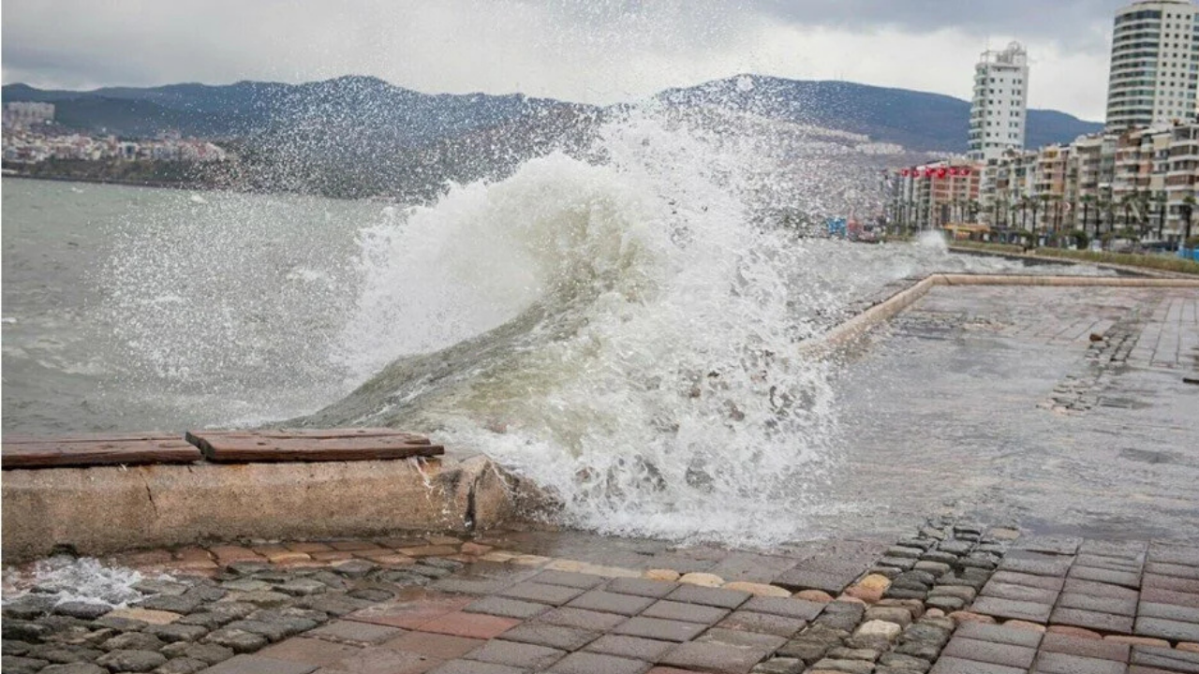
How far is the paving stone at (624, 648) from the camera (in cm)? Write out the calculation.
Edges: (584, 649), (675, 644)
True size ~ 25.9 cm
Size in the image = sqrt((675 - 584)**2 + (649 - 644)**2) = 91 px
Focal length ~ 1370 px
Depth = focal length * true size / size in the image = 1370 * 25.9 / 91 = 389.9 cm
